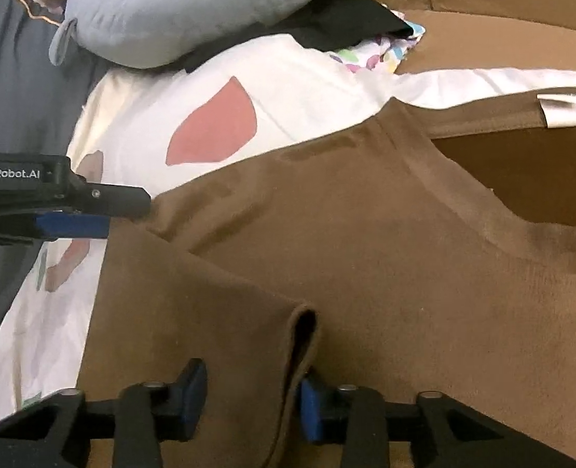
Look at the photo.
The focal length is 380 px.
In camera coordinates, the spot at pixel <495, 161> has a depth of 17 cm.
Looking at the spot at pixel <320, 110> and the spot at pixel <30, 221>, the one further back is the spot at pixel <320, 110>.
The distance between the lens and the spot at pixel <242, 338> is 15 cm.
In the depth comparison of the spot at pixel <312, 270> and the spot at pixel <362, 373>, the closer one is the spot at pixel <362, 373>.
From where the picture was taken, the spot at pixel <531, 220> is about 14 cm away.
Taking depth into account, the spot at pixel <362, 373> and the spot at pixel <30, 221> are 18 cm apart.
